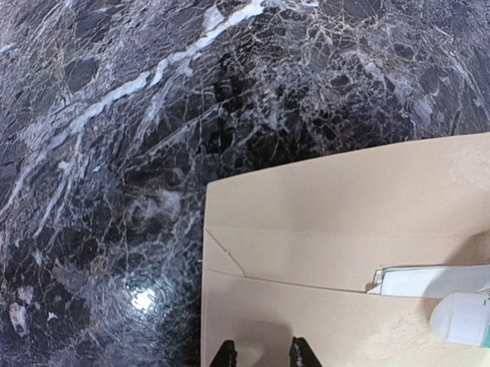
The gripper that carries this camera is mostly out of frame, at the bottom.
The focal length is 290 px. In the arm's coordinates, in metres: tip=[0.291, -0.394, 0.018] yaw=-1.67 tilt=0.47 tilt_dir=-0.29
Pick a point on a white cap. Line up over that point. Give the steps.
White cap: at (461, 316)
Going straight down, the gripper lands at: (264, 345)
Offset right in the image ≈ 0.075 m
Offset up in the image ≈ 0.007 m
Image right, in the arm's axes = (cos(yaw), sin(yaw)) = (cos(-1.67), sin(-1.67)) = (-0.099, -0.995)
Image up, in the arm's axes = (-sin(yaw), cos(yaw)) = (0.995, -0.099)
Move = offset right × image right + offset up × image up = 0.075 × (-0.099, -0.995) + 0.007 × (0.995, -0.099) = (0.000, -0.075) m
Target = tip + move = (0.291, -0.394) + (0.000, -0.075) = (0.291, -0.469) m
Length of the move = √(0.000² + (-0.075)²) = 0.075 m
Lined up before moving (within 0.02 m)? 0.075 ≥ 0.02, so no
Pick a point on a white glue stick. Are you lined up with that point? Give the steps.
White glue stick: at (482, 319)
Going straight down, the gripper lands at: (264, 345)
Offset right in the image ≈ 0.080 m
Offset up in the image ≈ 0.008 m
Image right, in the arm's axes = (cos(yaw), sin(yaw)) = (cos(-1.67), sin(-1.67)) = (-0.099, -0.995)
Image up, in the arm's axes = (-sin(yaw), cos(yaw)) = (0.995, -0.099)
Move = offset right × image right + offset up × image up = 0.080 × (-0.099, -0.995) + 0.008 × (0.995, -0.099) = (0.000, -0.080) m
Target = tip + move = (0.291, -0.394) + (0.000, -0.080) = (0.291, -0.474) m
Length of the move = √(0.000² + (-0.080)²) = 0.080 m
Lined up (within 0.02 m)? 0.080 ≥ 0.02, so no
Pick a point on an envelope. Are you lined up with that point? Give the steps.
Envelope: at (301, 234)
Going straight down, the gripper lands at: (264, 345)
Offset right in the image ≈ 0.013 m
Offset up in the image ≈ 0.041 m
Image right, in the arm's axes = (cos(yaw), sin(yaw)) = (cos(-1.67), sin(-1.67)) = (-0.099, -0.995)
Image up, in the arm's axes = (-sin(yaw), cos(yaw)) = (0.995, -0.099)
Move = offset right × image right + offset up × image up = 0.013 × (-0.099, -0.995) + 0.041 × (0.995, -0.099) = (0.040, -0.017) m
Target = tip + move = (0.291, -0.394) + (0.040, -0.017) = (0.331, -0.411) m
Length of the move = √(0.040² + (-0.017)²) = 0.043 m
Lined up (within 0.02 m)? 0.043 ≥ 0.02, so no
